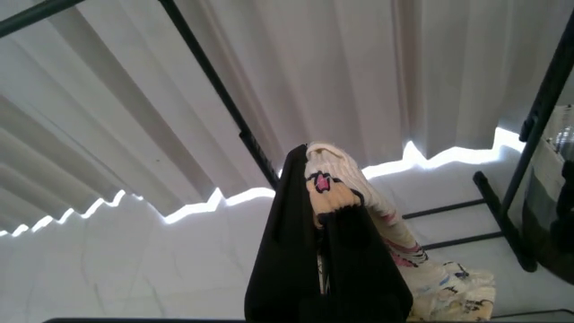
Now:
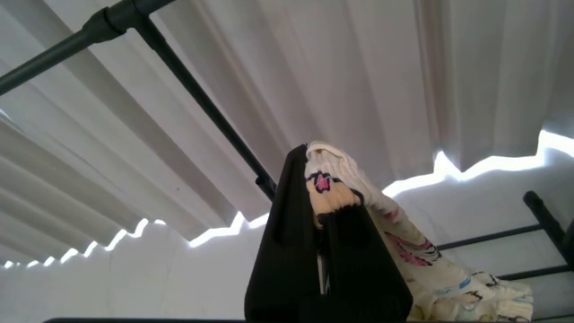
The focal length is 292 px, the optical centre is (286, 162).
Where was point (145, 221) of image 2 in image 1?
[123, 192]
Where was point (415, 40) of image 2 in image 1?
[392, 32]
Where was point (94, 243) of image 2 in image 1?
[70, 210]
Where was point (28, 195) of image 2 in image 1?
[6, 156]
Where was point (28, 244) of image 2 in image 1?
out of view
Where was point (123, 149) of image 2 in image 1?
[111, 114]
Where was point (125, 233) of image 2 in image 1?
[102, 202]
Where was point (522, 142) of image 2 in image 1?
[480, 136]
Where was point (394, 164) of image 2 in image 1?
[367, 150]
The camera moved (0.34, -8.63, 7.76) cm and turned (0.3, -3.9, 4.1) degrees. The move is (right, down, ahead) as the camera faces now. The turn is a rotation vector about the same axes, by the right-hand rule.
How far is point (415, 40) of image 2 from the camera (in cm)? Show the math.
Same point in image 1: (392, 32)
Lens distortion: small
Corrected for the turn = (392, 32) rotated by (-0.3, 3.9, -4.1) degrees = (405, 22)
Shift in y = 22 − 40 = -18 px
Pixels from centre = 22 − 162 = -140 px
Depth = (focal length × move down − pixels from centre × move ahead) / shift = (292 × (-8.63) − (-140) × 7.76) / (-18) = (-2519.96 − (-1086.4)) / (-18) = -1433.56 / (-18) = 79.6 cm
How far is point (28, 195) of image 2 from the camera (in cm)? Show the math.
Same point in image 1: (6, 156)
Lens distortion: small
Corrected for the turn = (6, 156) rotated by (-0.3, 3.9, -4.1) degrees = (42, 176)
Shift in y = 176 − 195 = -19 px
Pixels from centre = 176 − 162 = 14 px
Depth = (focal length × move down − pixels from centre × move ahead) / shift = (292 × (-8.63) − 14 × 7.76) / (-19) = (-2519.96 − 108.64) / (-19) = -2628.6 / (-19) = 138.3 cm
